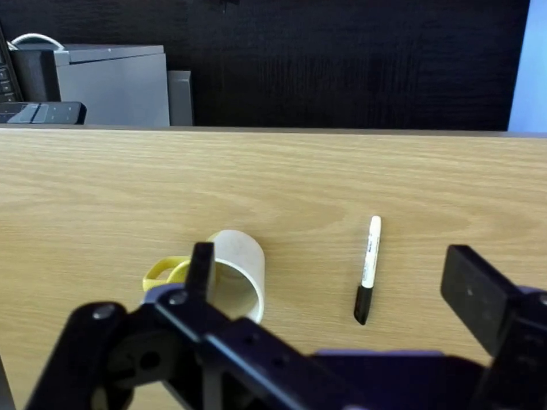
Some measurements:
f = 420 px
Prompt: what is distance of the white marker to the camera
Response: 47.6 cm

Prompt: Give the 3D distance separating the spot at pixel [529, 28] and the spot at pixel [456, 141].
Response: 80.1 cm

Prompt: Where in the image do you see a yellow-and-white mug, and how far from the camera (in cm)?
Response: [240, 251], 43.5 cm

